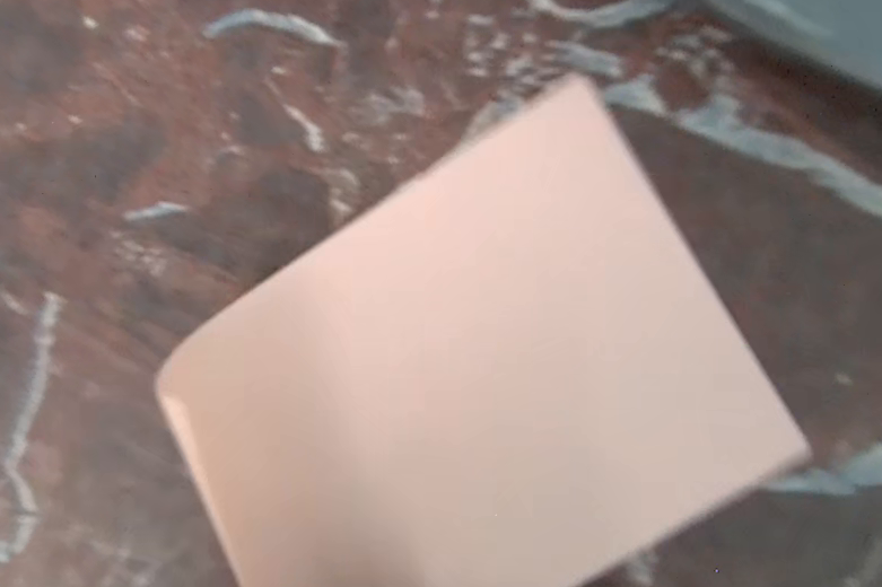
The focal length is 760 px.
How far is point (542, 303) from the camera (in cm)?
9.5
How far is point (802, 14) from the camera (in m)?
0.082
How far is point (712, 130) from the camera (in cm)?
9.4
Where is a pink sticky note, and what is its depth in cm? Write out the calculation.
Position in the image: (483, 396)
Opposite edges: (235, 573), (694, 260)
Size in pixels = √((694 - 235)² + (573 - 260)²) = 556 px
Actual size ≈ 6.9 cm
Distance from the camera = focal length × actual size / size in pixels = 760 × 6.9 / 556 = 9.4 cm
